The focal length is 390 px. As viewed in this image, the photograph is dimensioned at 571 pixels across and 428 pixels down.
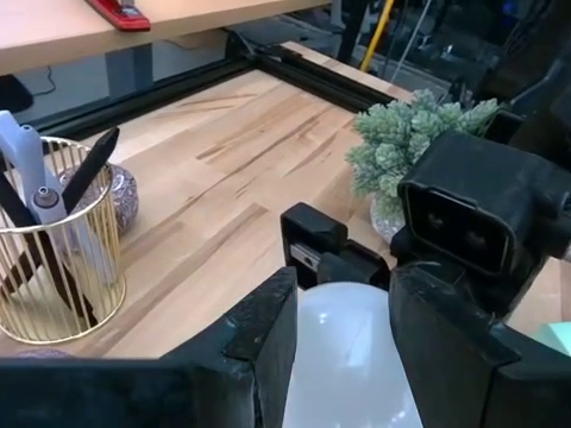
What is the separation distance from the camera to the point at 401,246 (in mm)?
187

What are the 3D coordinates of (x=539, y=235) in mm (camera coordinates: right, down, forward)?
(96, 8, 142)

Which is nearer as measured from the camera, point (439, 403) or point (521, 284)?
point (439, 403)

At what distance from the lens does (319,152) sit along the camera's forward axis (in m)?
0.452

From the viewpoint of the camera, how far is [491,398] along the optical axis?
0.180ft

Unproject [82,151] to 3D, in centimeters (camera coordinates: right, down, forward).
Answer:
(-11.6, -3.6, 22.2)

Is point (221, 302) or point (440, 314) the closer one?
point (440, 314)

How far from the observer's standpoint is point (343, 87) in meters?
0.578

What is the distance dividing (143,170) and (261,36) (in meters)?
0.359

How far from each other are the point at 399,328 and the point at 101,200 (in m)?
0.163

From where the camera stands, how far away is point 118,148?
1.265 feet

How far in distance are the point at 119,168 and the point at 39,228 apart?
0.132 meters

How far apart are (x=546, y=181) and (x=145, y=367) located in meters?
0.150

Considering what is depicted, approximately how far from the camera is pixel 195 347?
0.062 metres

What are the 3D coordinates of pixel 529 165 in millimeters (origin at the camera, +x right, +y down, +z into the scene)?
(90, -18, 138)

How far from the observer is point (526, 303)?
339mm

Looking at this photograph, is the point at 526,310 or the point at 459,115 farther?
the point at 526,310

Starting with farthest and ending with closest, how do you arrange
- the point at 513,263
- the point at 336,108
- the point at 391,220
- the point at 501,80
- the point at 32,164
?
the point at 336,108, the point at 501,80, the point at 391,220, the point at 32,164, the point at 513,263

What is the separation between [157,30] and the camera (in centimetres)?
47.1

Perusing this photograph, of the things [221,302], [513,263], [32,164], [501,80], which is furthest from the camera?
[501,80]

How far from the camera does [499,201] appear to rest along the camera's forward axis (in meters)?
0.131

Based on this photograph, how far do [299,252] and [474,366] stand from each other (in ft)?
0.548
